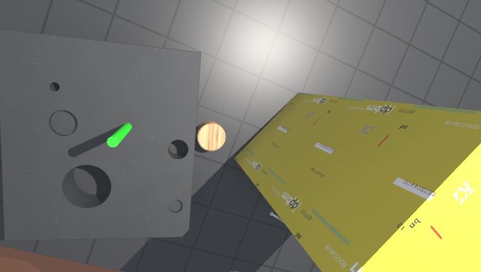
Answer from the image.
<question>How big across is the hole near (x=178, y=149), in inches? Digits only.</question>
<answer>0.7</answer>
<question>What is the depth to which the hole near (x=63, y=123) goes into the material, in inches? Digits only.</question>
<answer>0.2</answer>
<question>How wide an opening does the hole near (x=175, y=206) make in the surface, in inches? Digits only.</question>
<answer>0.5</answer>
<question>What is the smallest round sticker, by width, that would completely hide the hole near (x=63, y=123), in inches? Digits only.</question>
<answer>0.9</answer>
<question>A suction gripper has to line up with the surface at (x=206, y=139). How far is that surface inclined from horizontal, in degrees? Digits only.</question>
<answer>0</answer>
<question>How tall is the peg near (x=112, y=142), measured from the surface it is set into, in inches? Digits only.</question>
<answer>2.7</answer>
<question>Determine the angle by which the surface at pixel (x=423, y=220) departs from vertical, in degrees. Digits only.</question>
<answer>90</answer>
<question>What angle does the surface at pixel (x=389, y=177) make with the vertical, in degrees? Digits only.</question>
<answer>0</answer>
